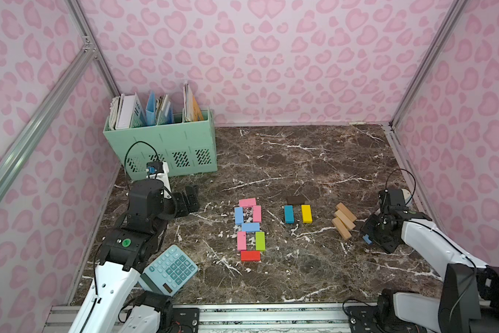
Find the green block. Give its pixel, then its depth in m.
(260, 237), 0.903 m
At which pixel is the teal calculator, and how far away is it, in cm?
(169, 272), 82.0 cm
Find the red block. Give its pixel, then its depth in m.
(248, 255), 0.867 m
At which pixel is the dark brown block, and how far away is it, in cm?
(292, 199), 99.3 cm
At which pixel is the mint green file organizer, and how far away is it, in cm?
(188, 147), 95.4 cm
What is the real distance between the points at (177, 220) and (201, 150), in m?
0.256
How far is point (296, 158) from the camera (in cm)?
112.0
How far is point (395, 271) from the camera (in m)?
0.839
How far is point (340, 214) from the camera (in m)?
0.948
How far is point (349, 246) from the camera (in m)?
0.890
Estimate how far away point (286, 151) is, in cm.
114.4
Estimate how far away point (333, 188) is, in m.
1.028
